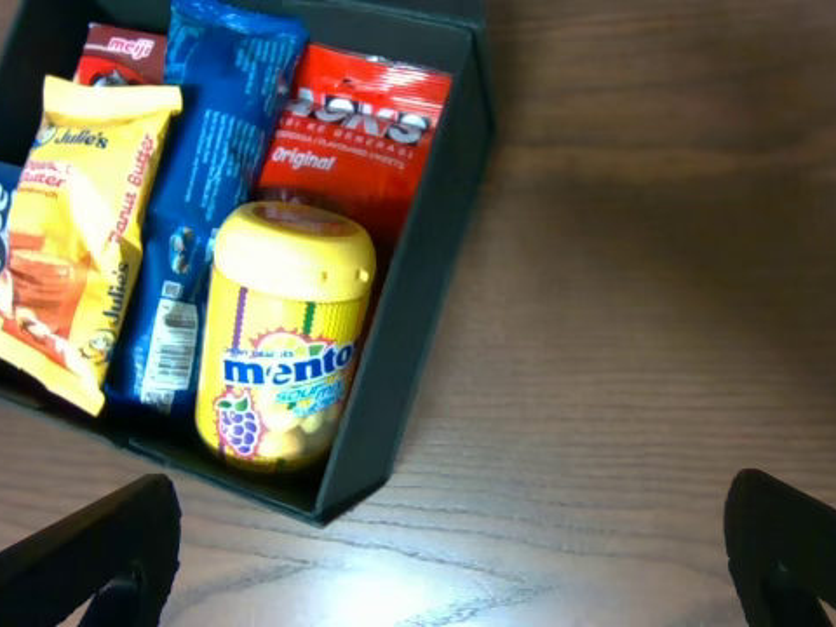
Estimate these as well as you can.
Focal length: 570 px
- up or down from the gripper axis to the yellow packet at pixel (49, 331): down
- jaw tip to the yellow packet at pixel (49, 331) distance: 184mm
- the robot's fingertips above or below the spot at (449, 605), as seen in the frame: above
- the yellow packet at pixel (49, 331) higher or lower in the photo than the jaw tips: higher
